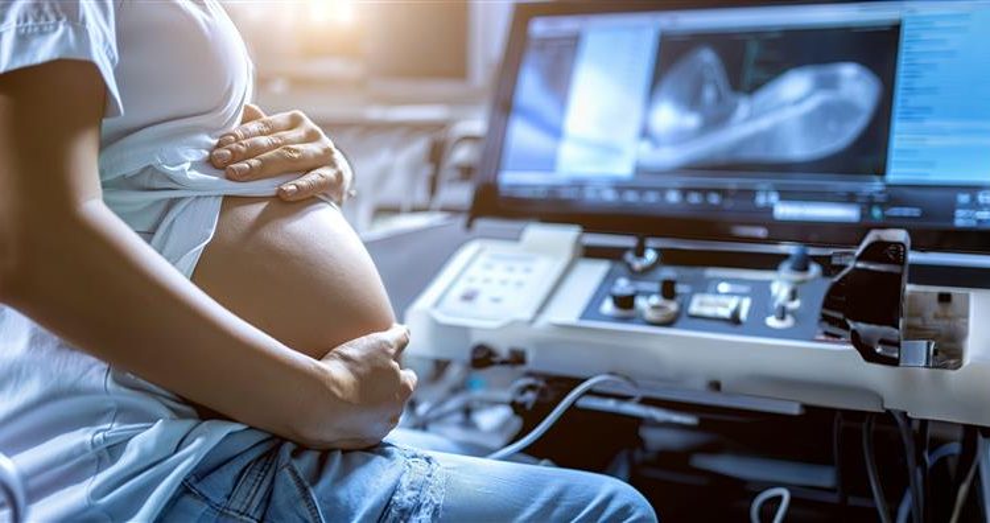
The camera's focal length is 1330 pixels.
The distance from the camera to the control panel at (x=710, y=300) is 4.5 feet.
